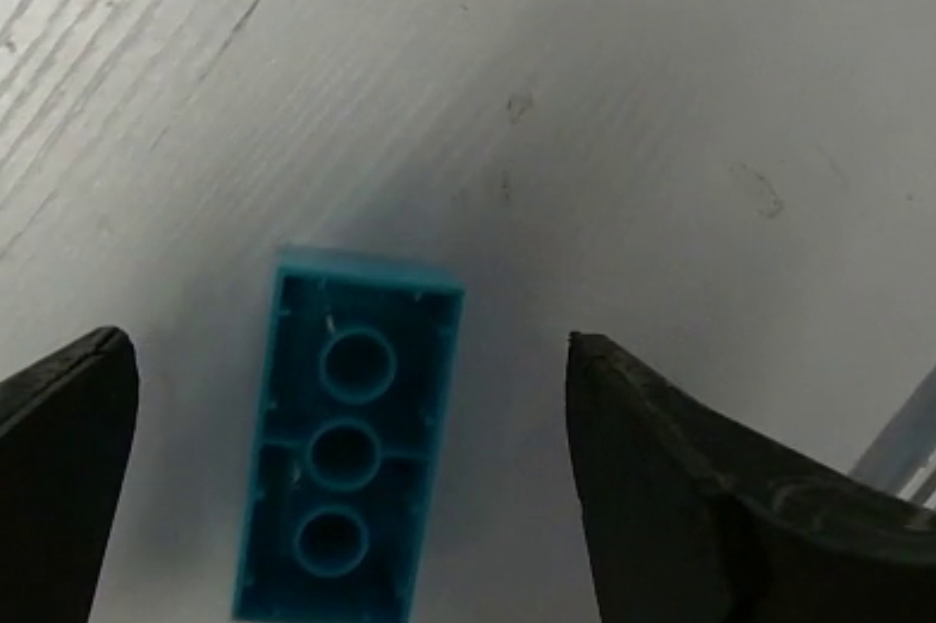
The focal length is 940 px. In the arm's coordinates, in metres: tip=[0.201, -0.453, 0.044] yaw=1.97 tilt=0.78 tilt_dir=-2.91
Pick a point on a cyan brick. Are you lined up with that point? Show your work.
Cyan brick: at (345, 440)
Where the gripper would land if it went straight down: (341, 342)
Gap right in the image ≈ 0.000 m
Gap up in the image ≈ -0.017 m
Image right, in the arm's axes = (cos(yaw), sin(yaw)) = (cos(1.97), sin(1.97)) = (-0.389, 0.921)
Image up, in the arm's axes = (-sin(yaw), cos(yaw)) = (-0.921, -0.389)
Move = gap right * image right + gap up * image up = 0.000 * (-0.389, 0.921) + (-0.017) * (-0.921, -0.389) = (0.016, 0.007) m
Goal = tip + move = (0.201, -0.453) + (0.016, 0.007) = (0.217, -0.446) m
Distance to move = sqrt(0.016^2 + 0.007^2) = 0.017 m
Lined up (within 0.02 m)? 0.017 < 0.02, so yes
